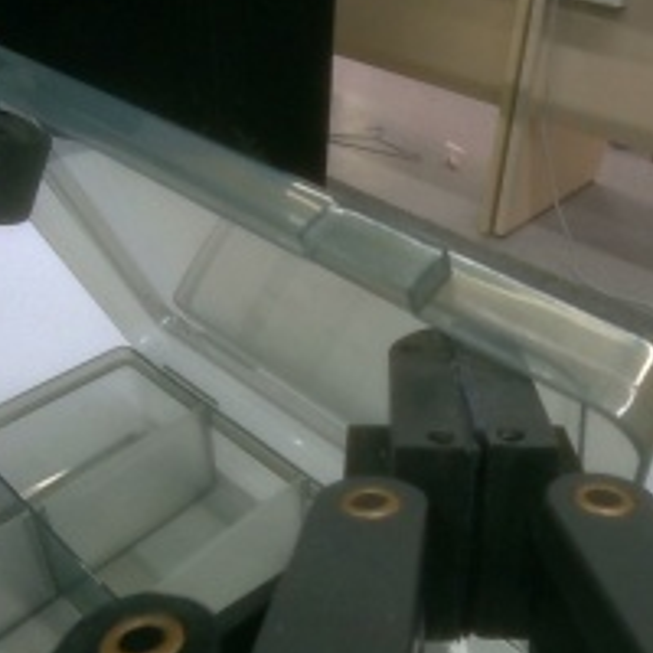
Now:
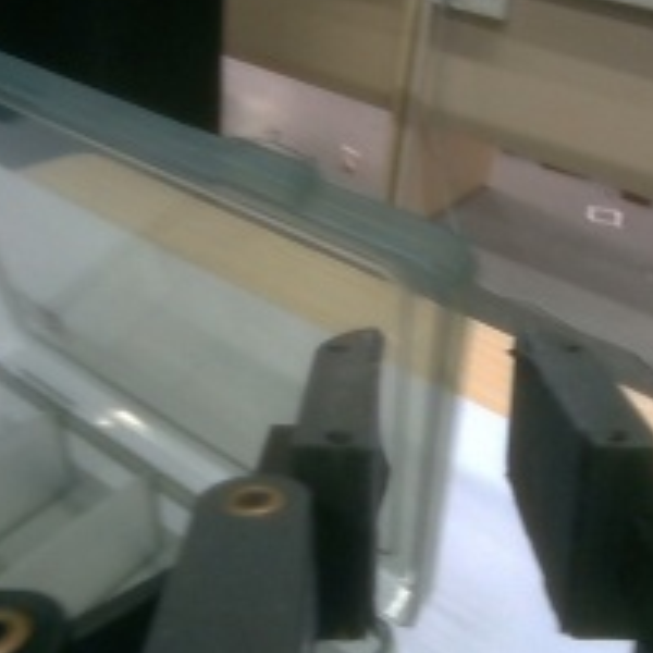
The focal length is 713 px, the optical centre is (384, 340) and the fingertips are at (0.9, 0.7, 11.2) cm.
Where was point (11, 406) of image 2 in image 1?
[156, 401]
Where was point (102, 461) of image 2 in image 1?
[245, 461]
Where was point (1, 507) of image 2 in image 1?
[147, 505]
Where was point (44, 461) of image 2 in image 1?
[188, 459]
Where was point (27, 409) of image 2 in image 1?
[172, 405]
